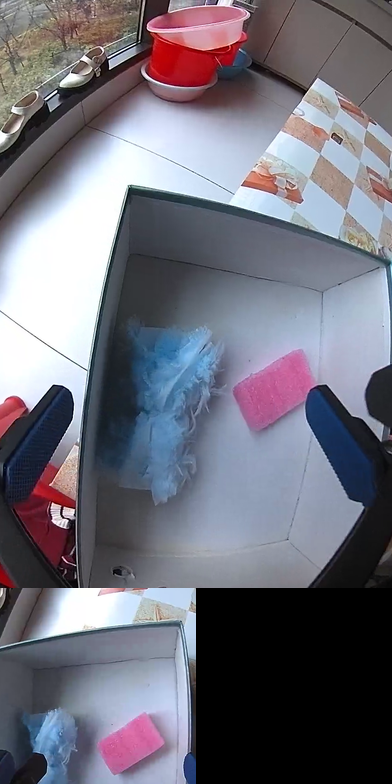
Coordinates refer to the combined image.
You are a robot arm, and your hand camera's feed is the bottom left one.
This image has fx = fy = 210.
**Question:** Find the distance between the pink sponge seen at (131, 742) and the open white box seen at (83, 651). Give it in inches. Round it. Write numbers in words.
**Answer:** four inches

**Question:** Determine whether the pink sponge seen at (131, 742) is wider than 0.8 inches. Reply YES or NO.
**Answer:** YES

